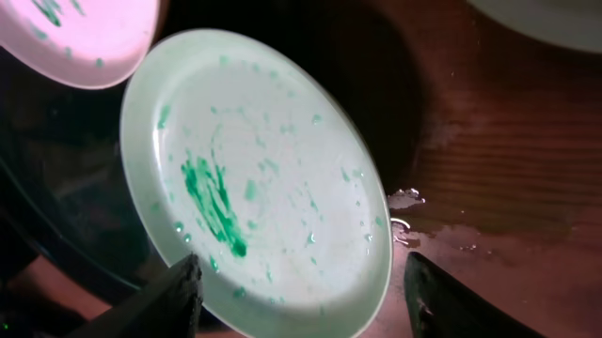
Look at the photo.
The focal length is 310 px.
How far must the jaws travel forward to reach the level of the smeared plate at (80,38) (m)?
0.147 meters
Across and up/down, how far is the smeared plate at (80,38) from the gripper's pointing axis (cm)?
Left 14.7 centimeters / up 6.6 centimeters
